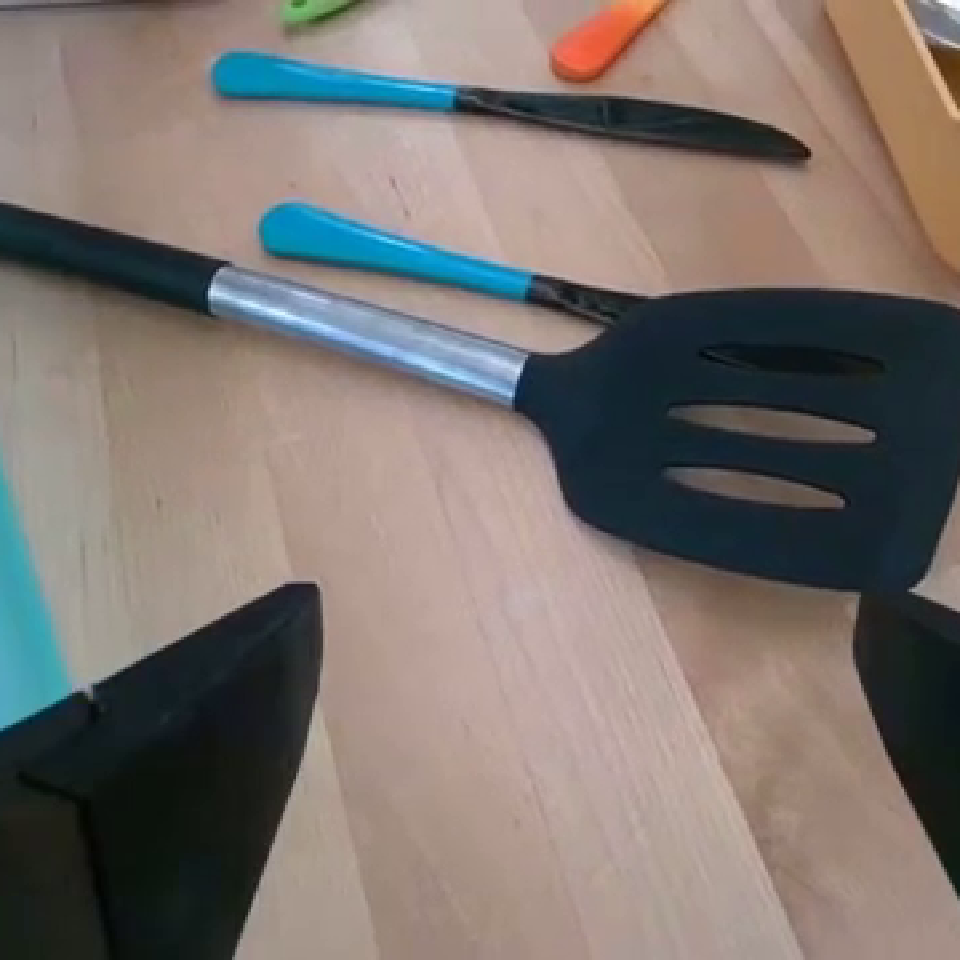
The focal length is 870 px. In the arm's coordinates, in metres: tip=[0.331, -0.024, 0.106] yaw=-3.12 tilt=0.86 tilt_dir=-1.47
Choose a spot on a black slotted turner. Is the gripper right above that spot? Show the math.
Black slotted turner: pixel (761, 425)
Spot straight below the gripper: (601, 778)
Error right in the picture ≈ 0.049 m
Error up in the picture ≈ 0.094 m
Picture right, in the arm's axes = (cos(yaw), sin(yaw)) = (cos(-3.12), sin(-3.12)) = (-1.000, -0.022)
Picture up, in the arm's axes = (-sin(yaw), cos(yaw)) = (0.022, -1.000)
Move = error right * picture right + error up * picture up = 0.049 * (-1.000, -0.022) + 0.094 * (0.022, -1.000) = (-0.047, -0.095) m
New position = tip + move = (0.331, -0.024) + (-0.047, -0.095) = (0.284, -0.119) m
Distance to move = sqrt((-0.047)^2 + (-0.095)^2) = 0.106 m
Lined up (within 0.02 m)? 0.106 >= 0.02, so no
